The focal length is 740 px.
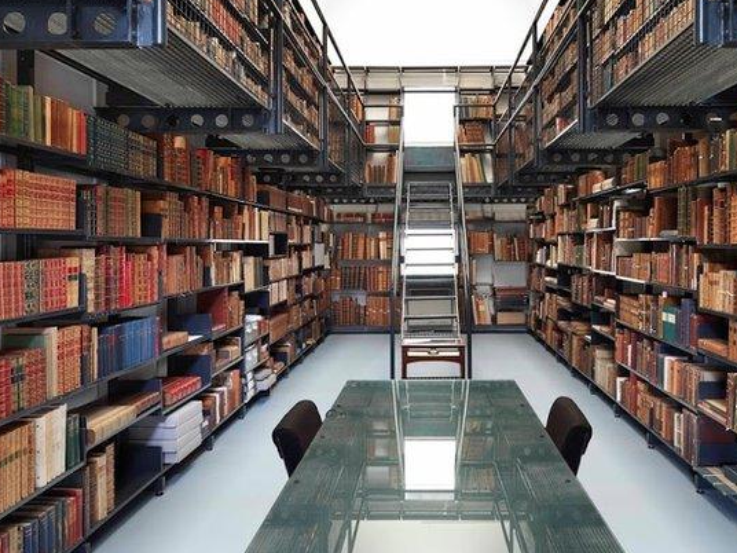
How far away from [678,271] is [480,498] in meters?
3.20

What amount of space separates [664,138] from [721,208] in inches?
66.4

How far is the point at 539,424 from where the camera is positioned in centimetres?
293

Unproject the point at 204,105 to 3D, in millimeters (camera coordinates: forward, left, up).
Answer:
(4592, 993, 1051)

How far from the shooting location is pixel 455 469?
2.41 metres

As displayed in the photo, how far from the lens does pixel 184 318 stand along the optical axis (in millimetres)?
5526

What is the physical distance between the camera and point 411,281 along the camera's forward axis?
902 centimetres

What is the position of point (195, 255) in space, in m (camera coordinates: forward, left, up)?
(5.35, 1.19, 0.16)

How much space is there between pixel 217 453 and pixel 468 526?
150 inches

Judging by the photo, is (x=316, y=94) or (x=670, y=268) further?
(x=316, y=94)

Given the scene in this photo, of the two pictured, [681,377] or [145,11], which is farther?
[681,377]

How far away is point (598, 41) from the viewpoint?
446 centimetres

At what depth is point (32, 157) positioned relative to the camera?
11.5 feet

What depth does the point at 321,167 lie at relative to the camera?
7203 mm

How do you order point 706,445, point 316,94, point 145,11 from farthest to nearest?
point 316,94 > point 706,445 > point 145,11

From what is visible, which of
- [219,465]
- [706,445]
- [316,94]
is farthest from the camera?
[316,94]

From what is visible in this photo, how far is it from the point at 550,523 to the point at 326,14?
1132 cm

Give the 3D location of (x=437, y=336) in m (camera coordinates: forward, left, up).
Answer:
(7.97, -0.76, -0.63)

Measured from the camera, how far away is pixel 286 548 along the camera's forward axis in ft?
5.99

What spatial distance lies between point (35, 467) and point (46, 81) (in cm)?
187

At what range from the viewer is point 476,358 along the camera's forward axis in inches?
374

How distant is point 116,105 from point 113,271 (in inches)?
44.3

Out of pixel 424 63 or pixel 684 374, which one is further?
pixel 424 63
